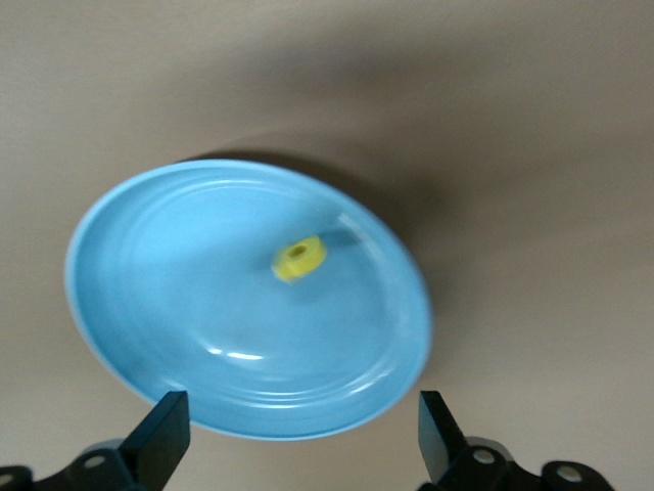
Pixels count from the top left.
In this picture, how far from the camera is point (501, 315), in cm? 23.2 cm or so.
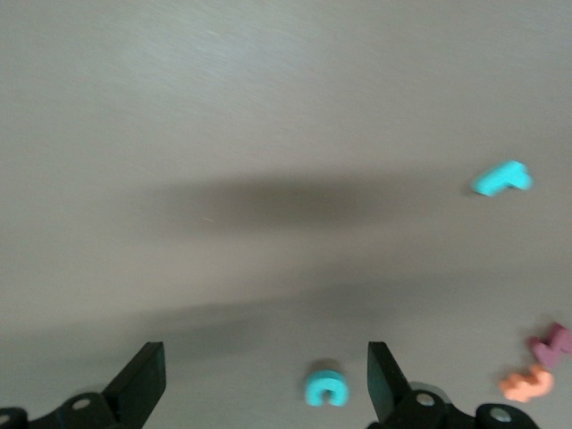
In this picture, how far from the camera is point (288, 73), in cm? 17.1 cm or so.
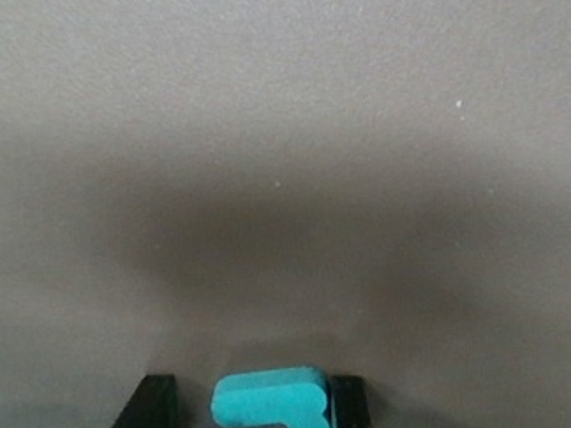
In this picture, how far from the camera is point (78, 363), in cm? 15.7 cm or so.
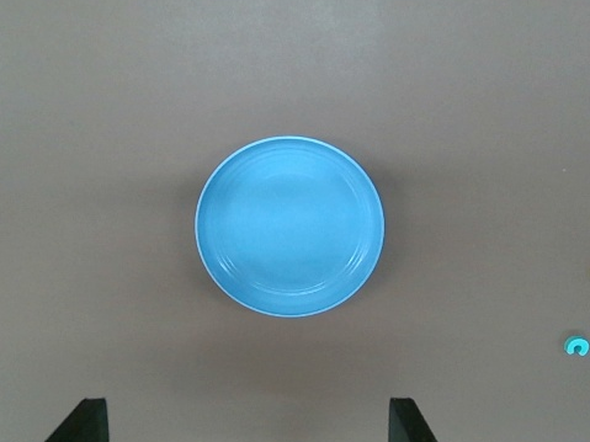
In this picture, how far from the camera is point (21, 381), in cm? 57.7 cm or so.
